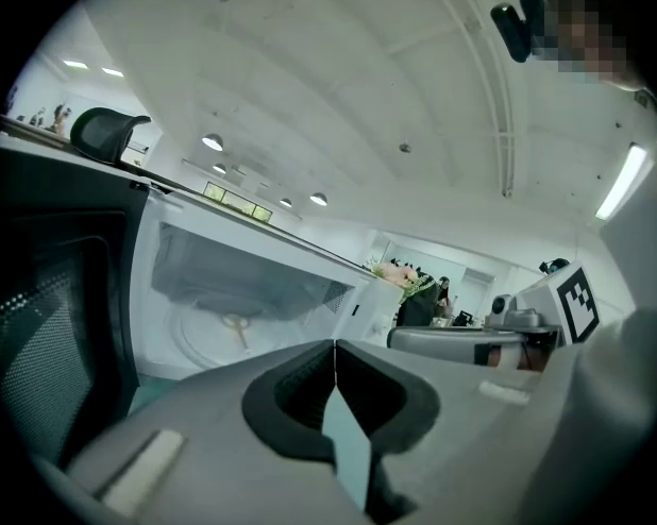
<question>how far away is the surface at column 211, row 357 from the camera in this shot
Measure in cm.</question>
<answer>18.4 cm</answer>
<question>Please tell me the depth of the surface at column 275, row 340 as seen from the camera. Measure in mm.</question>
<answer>299 mm</answer>
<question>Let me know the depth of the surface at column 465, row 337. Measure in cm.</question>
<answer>8.1 cm</answer>
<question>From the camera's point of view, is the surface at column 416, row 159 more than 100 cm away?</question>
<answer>Yes</answer>
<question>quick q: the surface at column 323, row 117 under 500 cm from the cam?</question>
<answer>Yes</answer>
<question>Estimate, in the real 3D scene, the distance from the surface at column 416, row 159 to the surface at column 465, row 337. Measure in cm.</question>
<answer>363.8 cm</answer>
